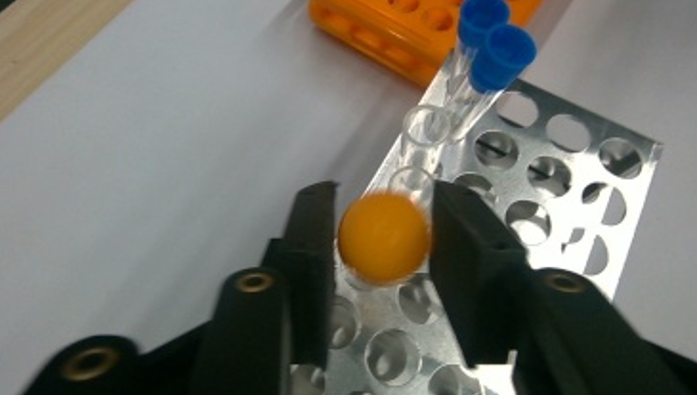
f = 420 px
How much distance separates the camera from the surface at column 633, row 197?
Answer:
17 centimeters.
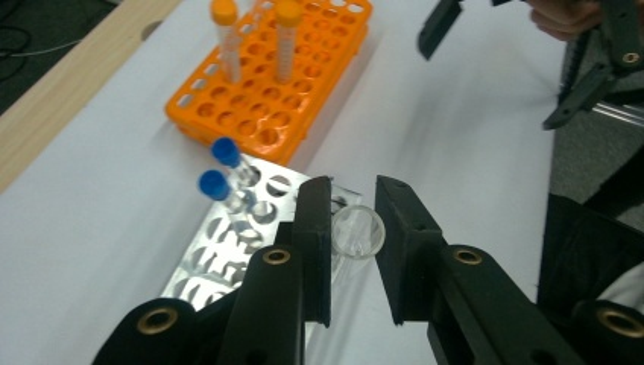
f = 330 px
How much distance separates the camera from the surface at column 321, row 227?
Answer:
8 centimeters.
